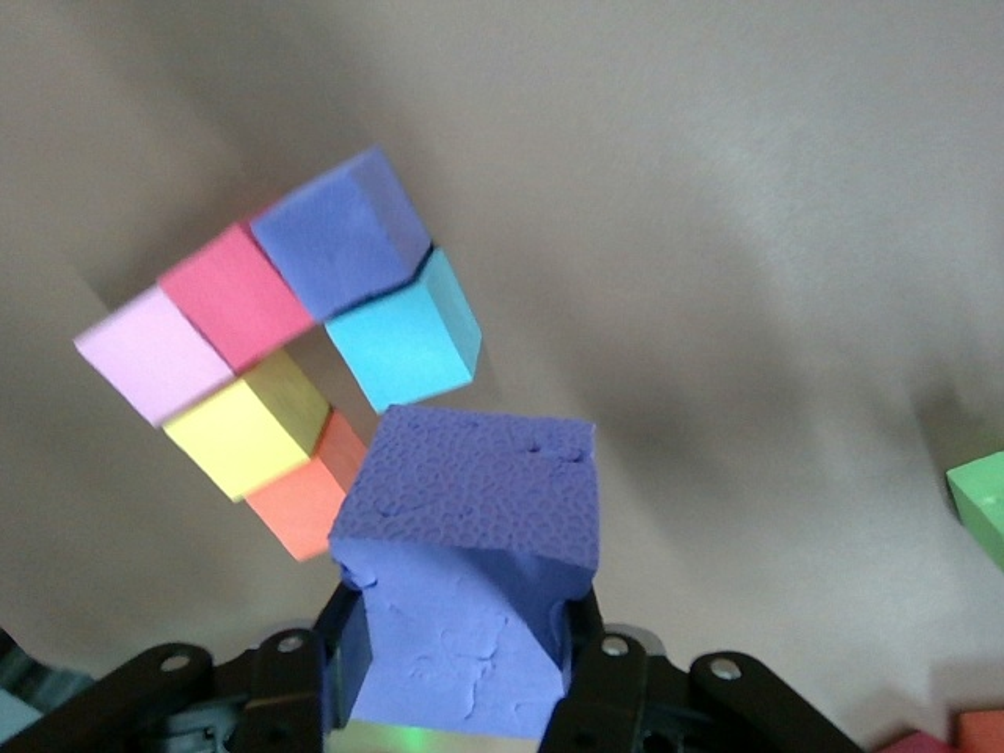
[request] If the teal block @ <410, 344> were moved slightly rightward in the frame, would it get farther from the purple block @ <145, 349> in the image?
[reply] Yes
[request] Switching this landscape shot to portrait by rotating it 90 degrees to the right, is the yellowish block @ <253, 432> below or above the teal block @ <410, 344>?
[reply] Above
